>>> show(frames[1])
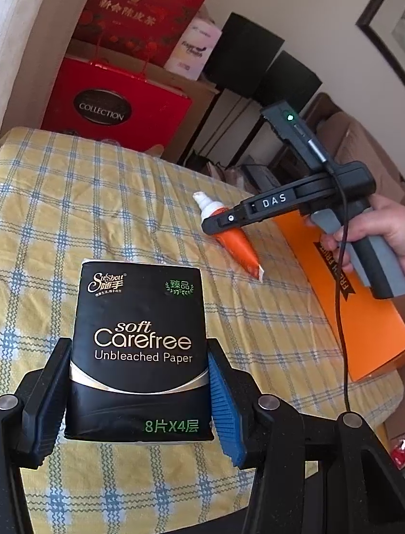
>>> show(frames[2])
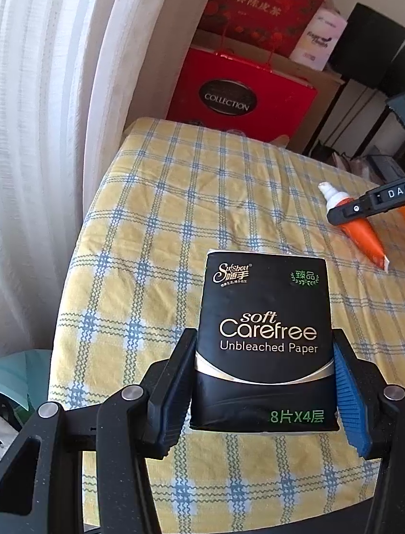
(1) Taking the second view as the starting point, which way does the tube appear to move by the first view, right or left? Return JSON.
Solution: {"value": "left"}
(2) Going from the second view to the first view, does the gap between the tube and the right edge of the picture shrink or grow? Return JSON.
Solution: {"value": "grow"}
